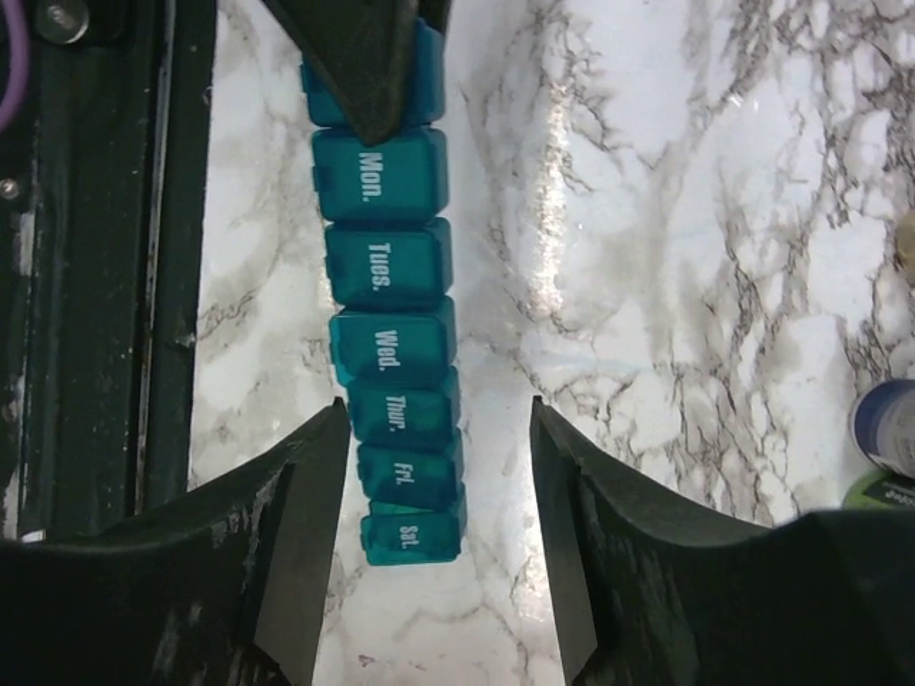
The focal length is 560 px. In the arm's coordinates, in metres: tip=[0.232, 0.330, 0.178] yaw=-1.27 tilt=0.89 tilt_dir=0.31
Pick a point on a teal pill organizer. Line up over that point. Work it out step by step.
Teal pill organizer: at (382, 267)
Going straight down, the gripper lands at: (446, 404)
Error right in the picture ≈ -0.019 m
Error up in the picture ≈ 0.046 m
Picture right, in the arm's axes = (cos(yaw), sin(yaw)) = (cos(-1.27), sin(-1.27)) = (0.296, -0.955)
Picture up, in the arm's axes = (-sin(yaw), cos(yaw)) = (0.955, 0.296)
Move = error right × picture right + error up × picture up = -0.019 × (0.296, -0.955) + 0.046 × (0.955, 0.296) = (0.038, 0.032) m
New position = tip + move = (0.232, 0.330) + (0.038, 0.032) = (0.270, 0.362) m
Length of the move = √(0.038² + 0.032²) = 0.050 m
Lined up before the move (within 0.02 m)? 0.050 ≥ 0.02, so no
